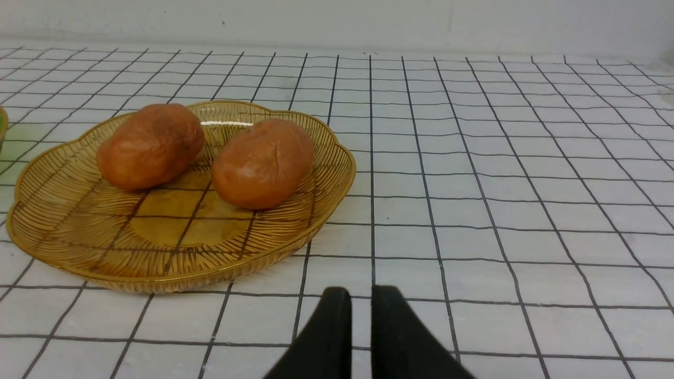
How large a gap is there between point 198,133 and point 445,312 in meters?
0.264

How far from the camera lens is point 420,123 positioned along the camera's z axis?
54.8 centimetres

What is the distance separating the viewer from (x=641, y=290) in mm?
334

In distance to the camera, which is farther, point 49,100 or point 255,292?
point 49,100

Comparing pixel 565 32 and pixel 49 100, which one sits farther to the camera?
pixel 565 32

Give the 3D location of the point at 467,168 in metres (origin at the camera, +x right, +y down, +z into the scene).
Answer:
(0.118, -0.029, 0.466)

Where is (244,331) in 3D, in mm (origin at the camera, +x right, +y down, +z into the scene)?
(-63, 82, 294)

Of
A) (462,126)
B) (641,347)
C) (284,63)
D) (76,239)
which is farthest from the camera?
(284,63)

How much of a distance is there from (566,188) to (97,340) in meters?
0.396

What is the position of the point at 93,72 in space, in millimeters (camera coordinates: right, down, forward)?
(-340, -169, 644)

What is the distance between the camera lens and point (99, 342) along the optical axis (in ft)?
0.933

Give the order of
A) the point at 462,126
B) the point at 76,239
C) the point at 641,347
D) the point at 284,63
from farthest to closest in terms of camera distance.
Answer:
the point at 284,63
the point at 462,126
the point at 76,239
the point at 641,347

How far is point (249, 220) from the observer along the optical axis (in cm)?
38.6

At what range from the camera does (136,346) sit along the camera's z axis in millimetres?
283

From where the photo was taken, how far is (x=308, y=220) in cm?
38.2

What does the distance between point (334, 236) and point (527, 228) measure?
158mm

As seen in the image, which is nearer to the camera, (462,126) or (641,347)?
(641,347)

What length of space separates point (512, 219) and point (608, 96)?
34.7 cm

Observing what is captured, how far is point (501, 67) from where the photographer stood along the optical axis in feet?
2.325

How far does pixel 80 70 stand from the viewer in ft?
2.121

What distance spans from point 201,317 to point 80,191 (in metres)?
0.176

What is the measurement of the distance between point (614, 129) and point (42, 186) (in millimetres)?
574

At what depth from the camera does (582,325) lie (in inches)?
12.07
